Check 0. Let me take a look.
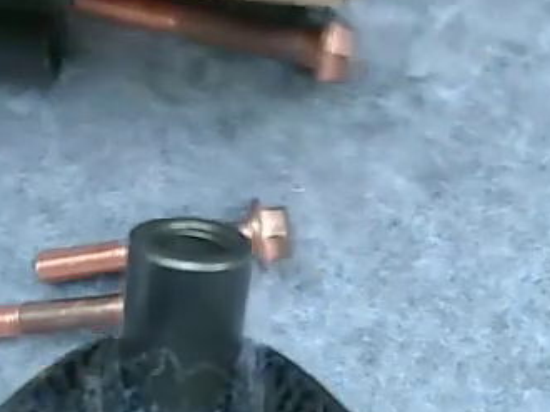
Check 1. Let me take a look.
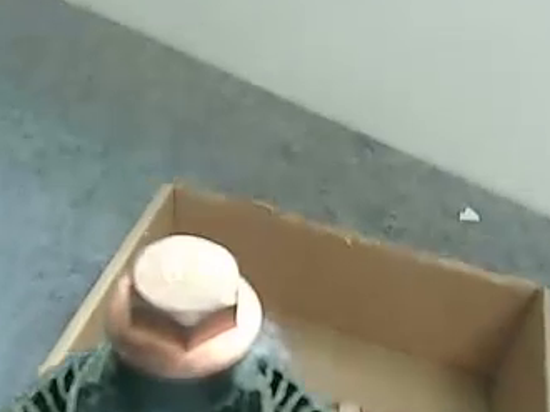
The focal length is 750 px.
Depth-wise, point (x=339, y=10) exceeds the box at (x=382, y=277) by 13.4 cm.
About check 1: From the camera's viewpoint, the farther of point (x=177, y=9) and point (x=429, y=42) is point (x=177, y=9).
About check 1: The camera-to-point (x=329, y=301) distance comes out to 30.2 cm.
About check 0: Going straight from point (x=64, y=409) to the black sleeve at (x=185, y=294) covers 2.3 cm.
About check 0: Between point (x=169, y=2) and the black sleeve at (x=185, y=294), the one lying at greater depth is point (x=169, y=2).
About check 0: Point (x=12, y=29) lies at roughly 18.9 cm from the camera.
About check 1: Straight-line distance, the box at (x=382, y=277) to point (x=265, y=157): 14.6 cm.
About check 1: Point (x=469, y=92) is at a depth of 40.4 cm.
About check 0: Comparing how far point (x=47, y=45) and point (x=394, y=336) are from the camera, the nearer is point (x=47, y=45).
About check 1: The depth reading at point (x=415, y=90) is 42.0 cm.
